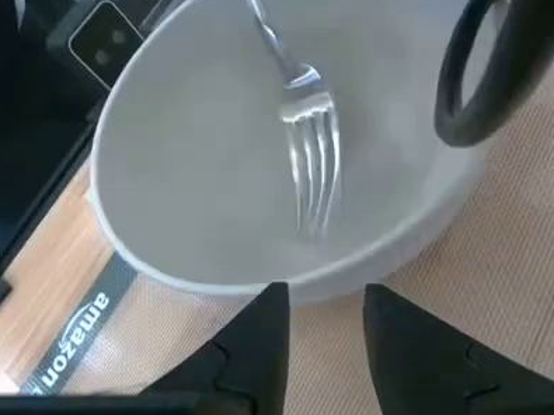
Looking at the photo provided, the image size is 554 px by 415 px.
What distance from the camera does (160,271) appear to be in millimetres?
138

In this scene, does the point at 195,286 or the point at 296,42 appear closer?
the point at 195,286

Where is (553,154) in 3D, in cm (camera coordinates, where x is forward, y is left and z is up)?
(17.5, -10.8, 2.0)

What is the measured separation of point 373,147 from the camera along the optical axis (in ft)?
0.682

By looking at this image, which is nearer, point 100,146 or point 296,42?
point 100,146

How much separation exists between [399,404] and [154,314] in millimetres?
157

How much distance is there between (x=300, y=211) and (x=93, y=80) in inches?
6.67

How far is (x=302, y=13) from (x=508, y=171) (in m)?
0.109

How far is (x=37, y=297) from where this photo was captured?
0.254 metres

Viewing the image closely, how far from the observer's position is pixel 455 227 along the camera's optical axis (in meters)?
0.177

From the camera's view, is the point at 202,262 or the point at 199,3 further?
the point at 199,3

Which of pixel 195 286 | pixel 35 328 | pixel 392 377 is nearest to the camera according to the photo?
pixel 392 377

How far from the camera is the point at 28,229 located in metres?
0.293

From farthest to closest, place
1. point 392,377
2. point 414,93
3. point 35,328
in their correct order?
1. point 35,328
2. point 414,93
3. point 392,377

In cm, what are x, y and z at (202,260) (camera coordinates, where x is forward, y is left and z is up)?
(17.9, 2.9, -2.1)

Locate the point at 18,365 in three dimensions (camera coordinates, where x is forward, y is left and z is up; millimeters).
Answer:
(234, 134, -82)

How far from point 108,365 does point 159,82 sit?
5.20 inches

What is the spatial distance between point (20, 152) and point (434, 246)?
1.046ft

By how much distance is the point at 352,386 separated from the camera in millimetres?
163

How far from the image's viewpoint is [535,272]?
0.514 feet

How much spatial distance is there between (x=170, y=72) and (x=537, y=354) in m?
0.181

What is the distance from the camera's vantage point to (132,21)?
310mm

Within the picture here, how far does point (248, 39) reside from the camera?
8.23 inches
